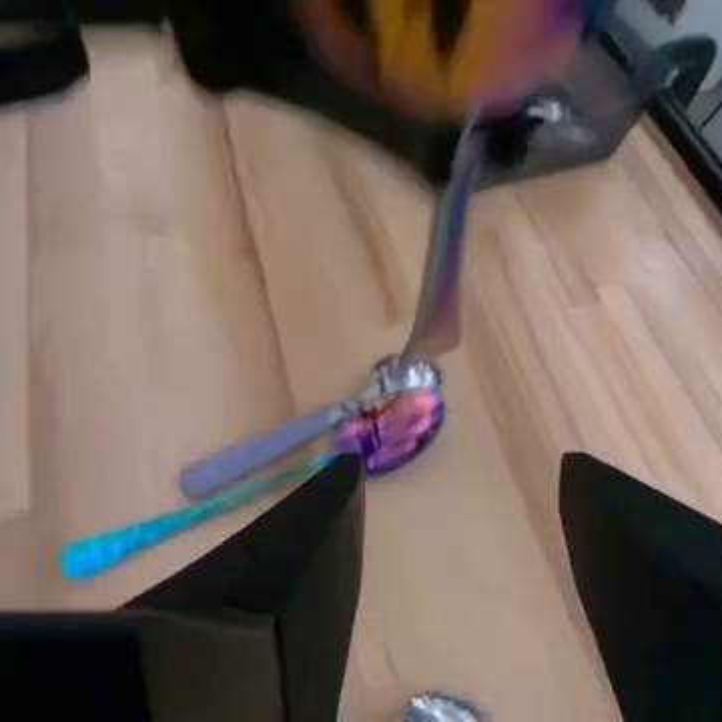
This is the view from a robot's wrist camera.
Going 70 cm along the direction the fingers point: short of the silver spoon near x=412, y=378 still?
No
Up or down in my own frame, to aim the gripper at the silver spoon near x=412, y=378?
Down
